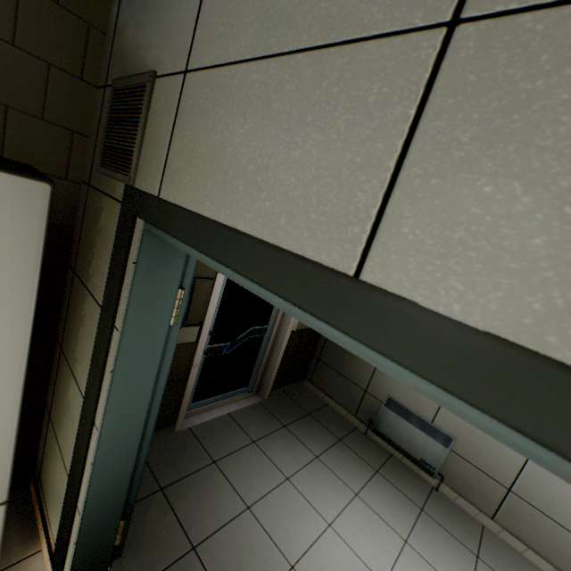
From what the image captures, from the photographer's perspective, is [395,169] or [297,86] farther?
[297,86]

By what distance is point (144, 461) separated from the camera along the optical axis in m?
1.61

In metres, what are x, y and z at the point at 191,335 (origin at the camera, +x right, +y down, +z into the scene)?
(-0.81, 0.43, 2.47)

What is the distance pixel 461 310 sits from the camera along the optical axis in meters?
0.40

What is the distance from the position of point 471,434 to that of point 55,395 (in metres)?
3.74

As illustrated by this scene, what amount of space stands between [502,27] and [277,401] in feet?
12.9

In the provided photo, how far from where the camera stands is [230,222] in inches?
29.1

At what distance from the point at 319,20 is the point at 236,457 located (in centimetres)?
314

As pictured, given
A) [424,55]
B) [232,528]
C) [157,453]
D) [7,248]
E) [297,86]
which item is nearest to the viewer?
[424,55]

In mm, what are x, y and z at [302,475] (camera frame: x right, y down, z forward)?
(162, 1859, 2799)

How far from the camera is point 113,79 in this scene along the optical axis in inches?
51.8

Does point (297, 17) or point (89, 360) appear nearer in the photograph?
point (297, 17)

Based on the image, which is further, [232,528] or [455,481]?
[455,481]

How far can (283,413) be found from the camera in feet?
11.8

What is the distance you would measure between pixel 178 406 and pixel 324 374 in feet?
7.18

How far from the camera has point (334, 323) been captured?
516mm

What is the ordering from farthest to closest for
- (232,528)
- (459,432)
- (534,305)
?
1. (459,432)
2. (232,528)
3. (534,305)

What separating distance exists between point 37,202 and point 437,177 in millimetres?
1270

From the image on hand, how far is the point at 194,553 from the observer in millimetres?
1912

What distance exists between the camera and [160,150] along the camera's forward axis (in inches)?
39.8

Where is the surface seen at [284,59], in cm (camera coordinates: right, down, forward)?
(0, -51, 64)

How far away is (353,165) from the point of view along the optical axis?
519 millimetres

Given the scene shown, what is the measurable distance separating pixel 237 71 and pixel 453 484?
13.5ft
